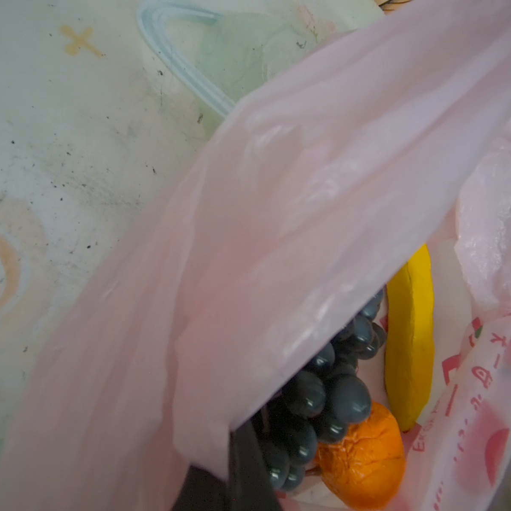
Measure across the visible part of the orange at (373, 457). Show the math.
Real span ≈ 4.3 cm
Edge pixels: (331, 490), (401, 437)
Apparent span = √((401 - 331)² + (490 - 437)²) = 88 px
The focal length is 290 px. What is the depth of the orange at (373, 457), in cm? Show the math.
Distance from the camera = focal length · real span / apparent span = 290 · 4.3 / 88 = 14.2 cm
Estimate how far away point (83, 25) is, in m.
0.174
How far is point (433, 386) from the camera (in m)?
0.215
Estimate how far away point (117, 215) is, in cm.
15.7
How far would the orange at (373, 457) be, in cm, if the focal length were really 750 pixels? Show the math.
Distance from the camera = focal length · real span / apparent span = 750 · 4.3 / 88 = 36.6 cm
